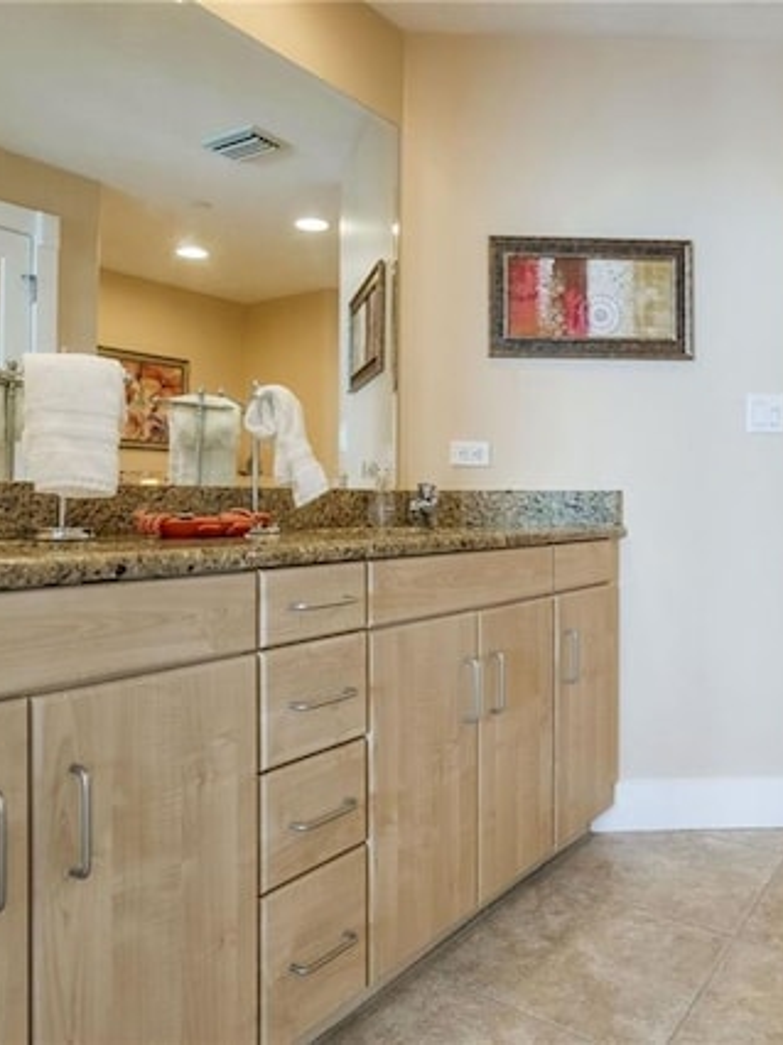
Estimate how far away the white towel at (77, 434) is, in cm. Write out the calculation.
Opposite edges: (70, 352), (70, 498)
Physical size ~ 25.0 cm
Apparent size = 498 - 352 = 146 px
Focal length ~ 800 px
Distance from the camera = focal length * physical size / apparent size = 800 * 25.0 / 146 = 137.0 cm
